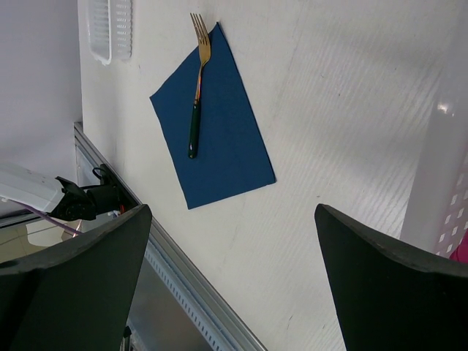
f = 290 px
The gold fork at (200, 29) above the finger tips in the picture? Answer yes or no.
Yes
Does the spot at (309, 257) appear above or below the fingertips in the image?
Below
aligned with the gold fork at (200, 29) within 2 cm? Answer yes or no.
No
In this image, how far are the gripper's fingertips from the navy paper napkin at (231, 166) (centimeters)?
23.1 cm
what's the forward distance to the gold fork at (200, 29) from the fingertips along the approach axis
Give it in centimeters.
28.2 cm
